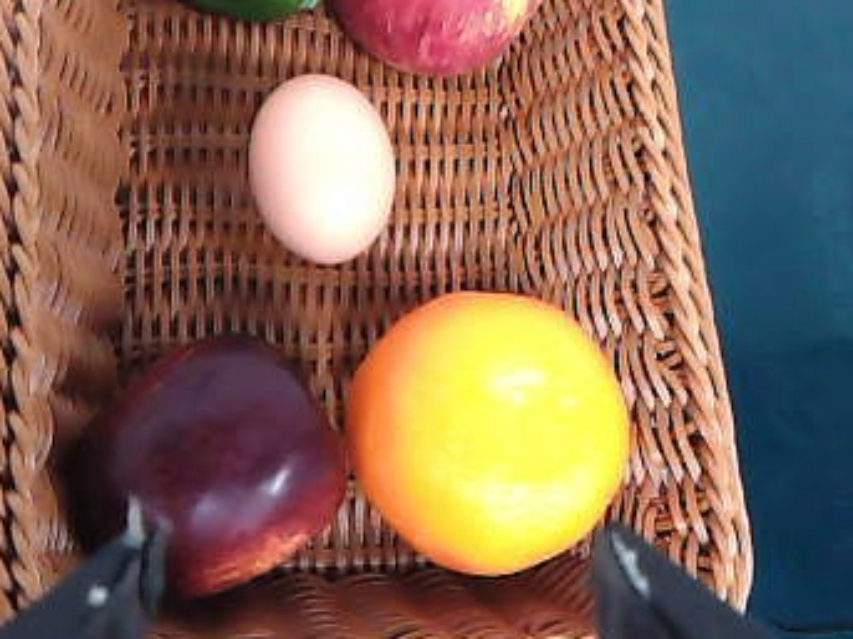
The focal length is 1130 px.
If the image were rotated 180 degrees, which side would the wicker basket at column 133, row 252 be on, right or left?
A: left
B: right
B
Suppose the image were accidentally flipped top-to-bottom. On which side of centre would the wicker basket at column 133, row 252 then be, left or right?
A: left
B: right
A
